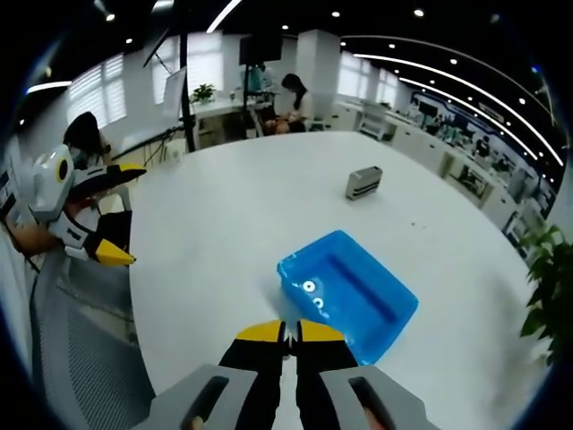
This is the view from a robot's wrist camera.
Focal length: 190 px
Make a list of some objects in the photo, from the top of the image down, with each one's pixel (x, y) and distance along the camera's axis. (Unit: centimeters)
green potted plant: [203, 93], 210.8 cm
black monitor: [425, 108], 329.0 cm
white cabinet: [343, 118], 272.2 cm
gray mesh chair: [372, 124], 233.3 cm
white cabinet: [421, 147], 185.2 cm
gray box: [362, 183], 41.8 cm
blue plastic tray: [333, 281], 27.9 cm

